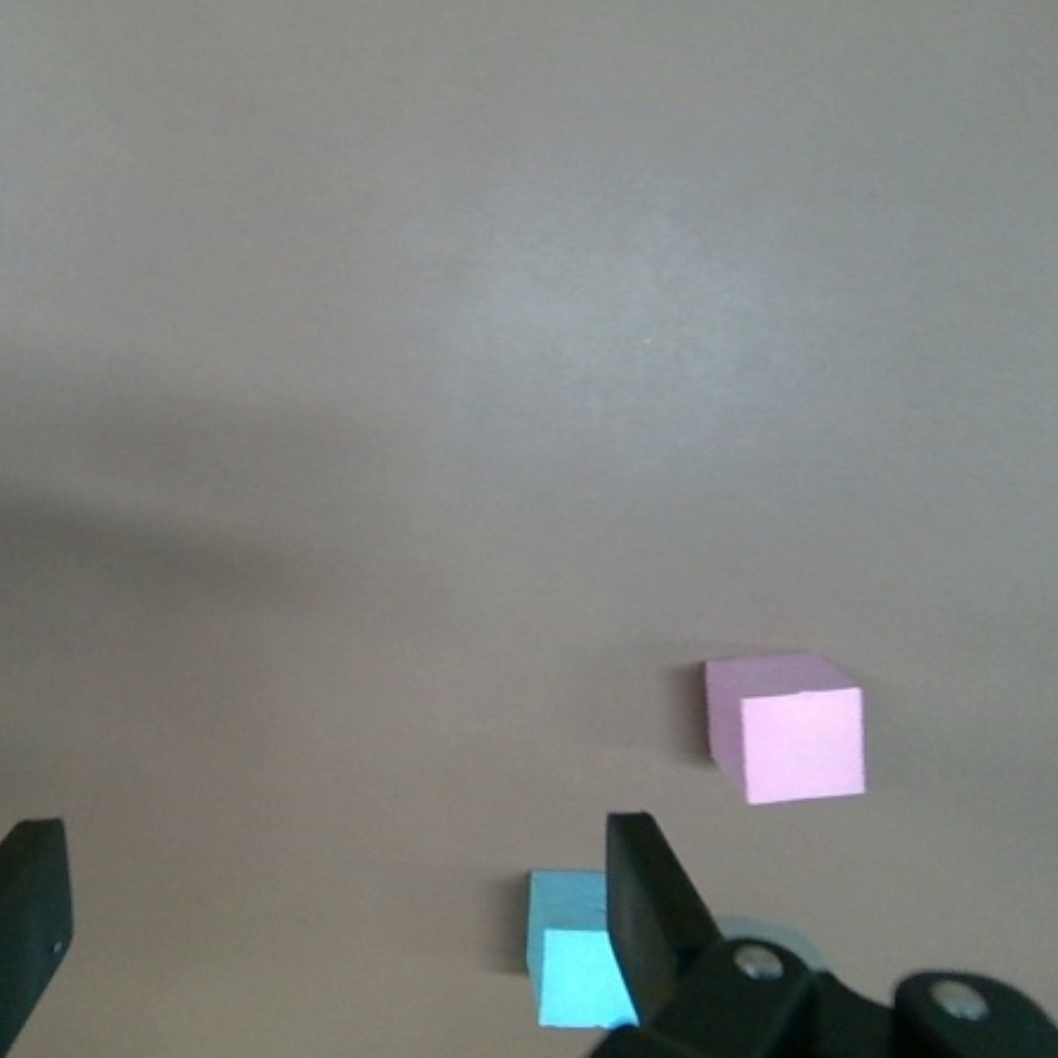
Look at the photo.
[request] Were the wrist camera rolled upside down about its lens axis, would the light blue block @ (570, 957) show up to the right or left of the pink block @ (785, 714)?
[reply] right
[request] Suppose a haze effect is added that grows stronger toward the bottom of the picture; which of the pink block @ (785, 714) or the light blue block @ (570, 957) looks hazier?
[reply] the light blue block
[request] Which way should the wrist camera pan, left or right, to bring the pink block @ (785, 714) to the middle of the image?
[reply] right
